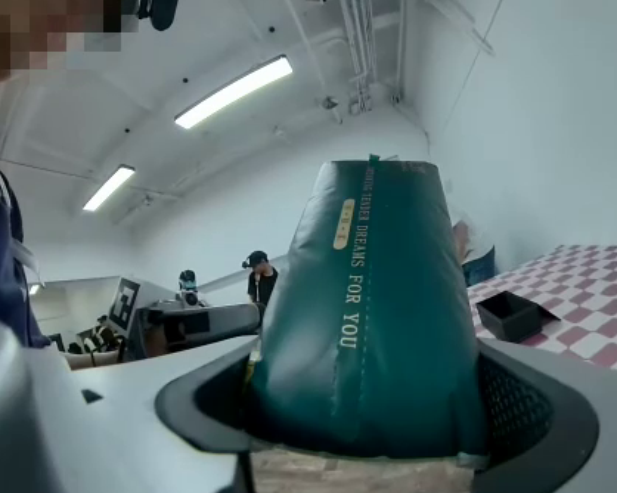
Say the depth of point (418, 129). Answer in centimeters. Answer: It's roughly 252.2 centimeters from the lens.
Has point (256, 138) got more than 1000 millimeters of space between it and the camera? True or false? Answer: True
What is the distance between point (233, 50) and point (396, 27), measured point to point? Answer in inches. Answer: It's about 65.2 inches.
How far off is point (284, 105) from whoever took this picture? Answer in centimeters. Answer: I'd say 264.4 centimeters.
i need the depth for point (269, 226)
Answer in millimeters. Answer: 3323 millimeters, roughly.
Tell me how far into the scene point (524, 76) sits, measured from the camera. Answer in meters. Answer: 0.601 meters.
